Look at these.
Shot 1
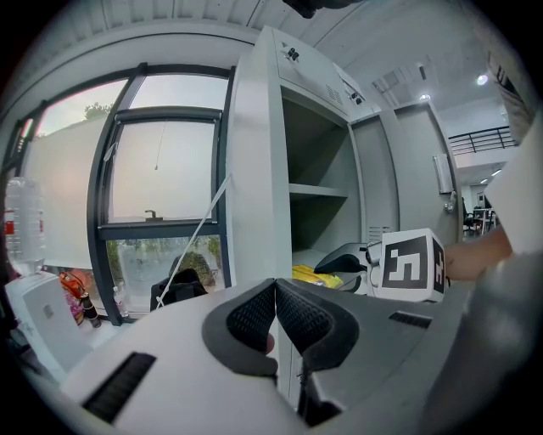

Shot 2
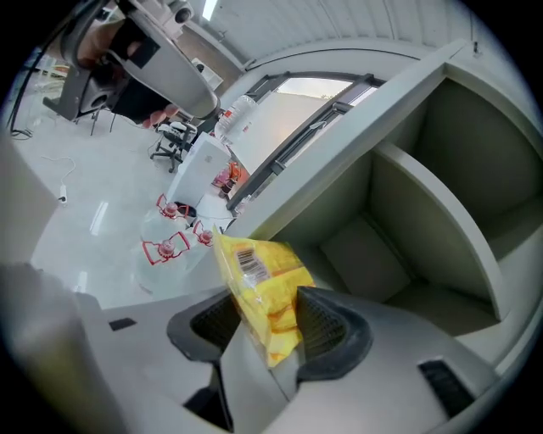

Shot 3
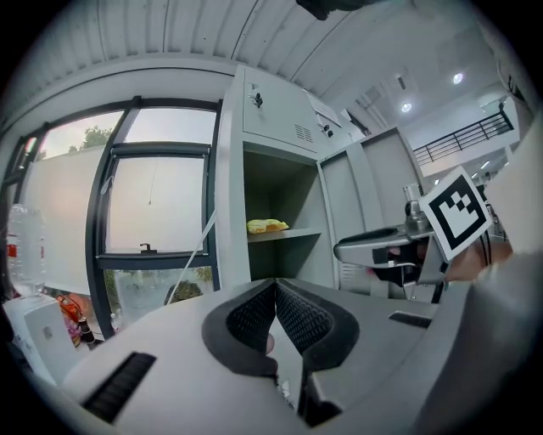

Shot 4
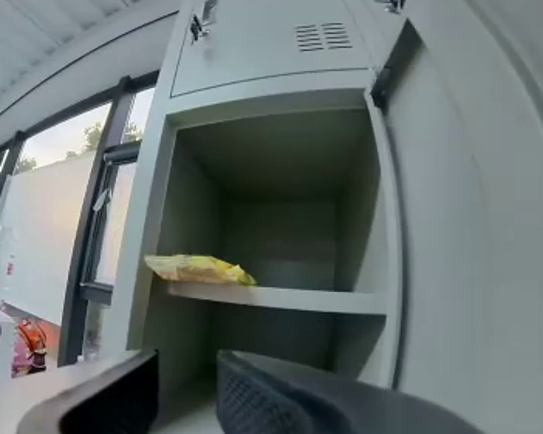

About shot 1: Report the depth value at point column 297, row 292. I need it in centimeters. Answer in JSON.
{"value_cm": 8}
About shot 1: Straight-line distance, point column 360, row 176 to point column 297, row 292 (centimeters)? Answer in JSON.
{"value_cm": 36}
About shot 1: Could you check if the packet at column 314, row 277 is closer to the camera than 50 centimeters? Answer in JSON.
{"value": true}
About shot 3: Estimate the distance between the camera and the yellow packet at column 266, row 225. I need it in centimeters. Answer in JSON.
{"value_cm": 27}
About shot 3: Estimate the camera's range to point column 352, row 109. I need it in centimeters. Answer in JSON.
{"value_cm": 319}
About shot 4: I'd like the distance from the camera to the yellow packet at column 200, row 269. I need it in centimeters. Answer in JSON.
{"value_cm": 22}
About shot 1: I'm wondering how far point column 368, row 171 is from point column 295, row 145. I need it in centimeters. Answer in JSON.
{"value_cm": 31}
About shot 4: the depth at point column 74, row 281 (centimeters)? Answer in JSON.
{"value_cm": 92}
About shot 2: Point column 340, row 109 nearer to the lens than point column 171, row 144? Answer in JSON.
{"value": true}
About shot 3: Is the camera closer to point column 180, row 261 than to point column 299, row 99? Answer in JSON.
{"value": false}
